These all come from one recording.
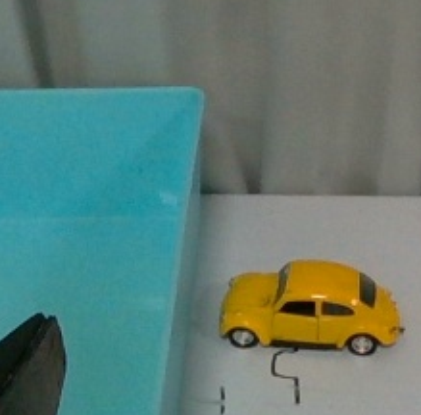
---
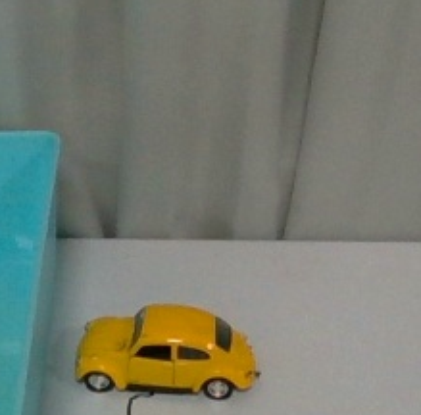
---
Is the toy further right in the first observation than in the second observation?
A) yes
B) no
A)
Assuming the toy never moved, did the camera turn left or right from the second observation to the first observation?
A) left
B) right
A)
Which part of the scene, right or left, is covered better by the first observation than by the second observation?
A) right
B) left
B)
